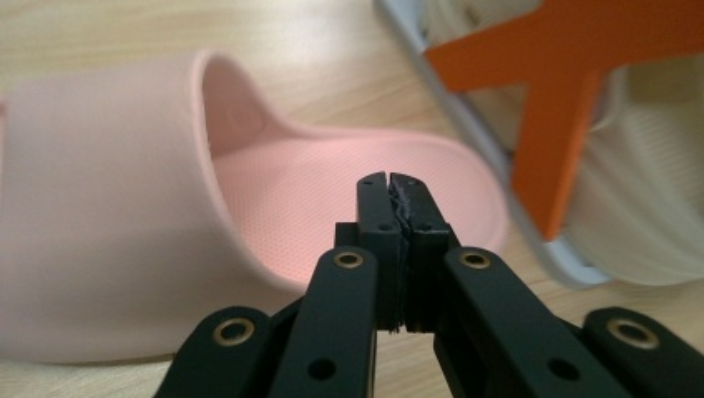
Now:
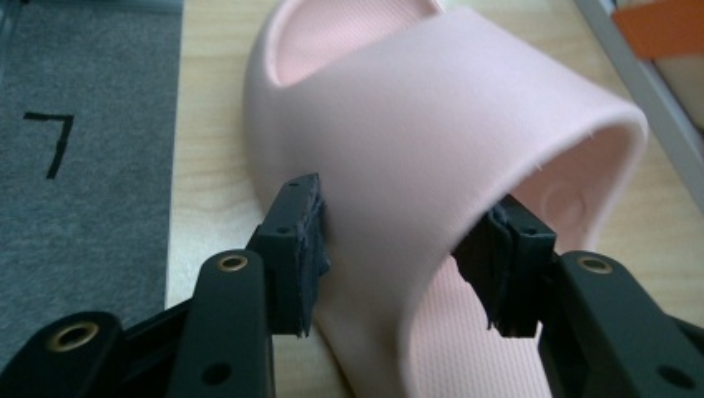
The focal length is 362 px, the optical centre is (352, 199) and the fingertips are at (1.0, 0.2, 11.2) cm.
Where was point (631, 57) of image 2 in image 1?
[444, 90]
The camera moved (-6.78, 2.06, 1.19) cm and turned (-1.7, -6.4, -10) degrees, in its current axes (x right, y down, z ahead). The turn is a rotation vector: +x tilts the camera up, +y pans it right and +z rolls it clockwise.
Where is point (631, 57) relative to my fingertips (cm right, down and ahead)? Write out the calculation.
Same point in image 1: (444, 90)
Lens distortion: small
With the camera's turn undone = (444, 90) rotated by (1.7, 6.4, 10) degrees = (509, 96)
Disparity in x = 509 - 631 = -122 px
Pixels from centre = 509 - 352 = 157 px
Depth = (focal length * move right - pixels from centre * move ahead) / disparity = (362 * (-6.78) - 157 * 1.19) / (-122) = (-2454.36 - 186.83) / (-122) = -2641.19 / (-122) = 21.6 cm
Right of the camera ~ 16.9 cm
Down from the camera ~ -8.6 cm
From the fingertips = (right, down, depth) - fingertips = (16.9, -8.6, 21.6) - (1.0, 0.2, 11.2) = (15.9, -8.8, 10.4) cm
Would the fingertips close on that exact spot? no
